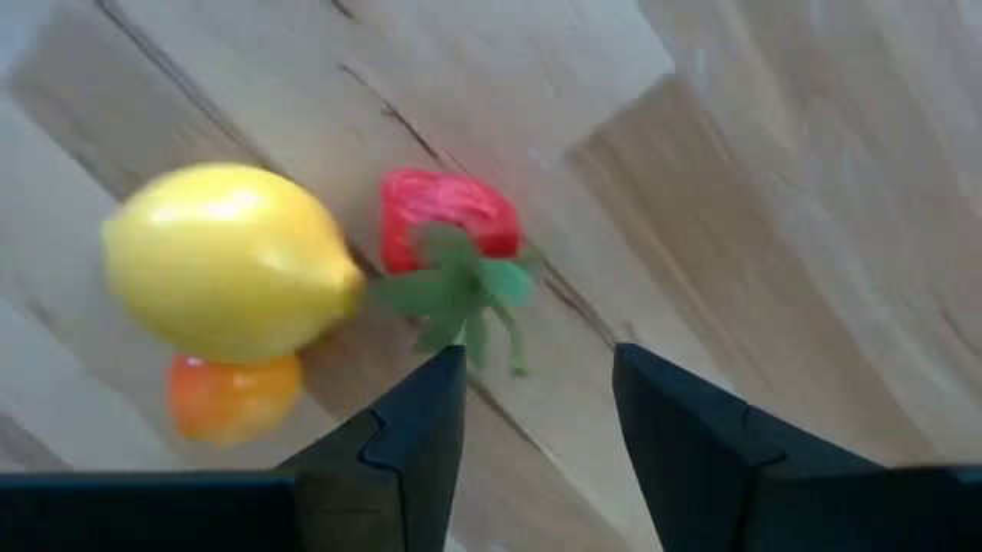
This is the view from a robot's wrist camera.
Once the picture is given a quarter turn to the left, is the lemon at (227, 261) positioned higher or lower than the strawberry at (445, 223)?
lower
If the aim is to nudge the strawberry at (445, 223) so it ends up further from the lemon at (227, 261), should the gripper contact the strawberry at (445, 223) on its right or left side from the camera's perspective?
left
